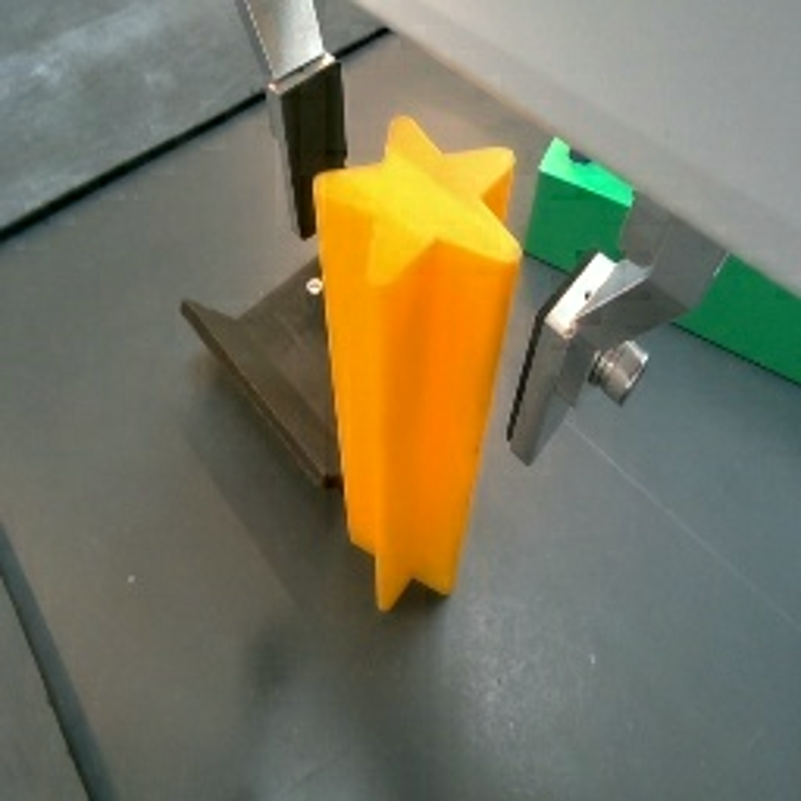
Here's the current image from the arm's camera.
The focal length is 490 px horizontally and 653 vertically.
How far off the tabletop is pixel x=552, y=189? About 41 mm.
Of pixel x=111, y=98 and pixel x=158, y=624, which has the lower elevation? Pixel x=158, y=624.
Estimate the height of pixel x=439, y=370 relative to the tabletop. About 113 mm.
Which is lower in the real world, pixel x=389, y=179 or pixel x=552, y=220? Pixel x=552, y=220.
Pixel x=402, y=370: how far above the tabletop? About 116 mm.
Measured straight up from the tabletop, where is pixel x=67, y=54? About 52 mm.
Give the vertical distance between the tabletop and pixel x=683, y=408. About 0 mm.
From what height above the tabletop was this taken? About 222 mm.
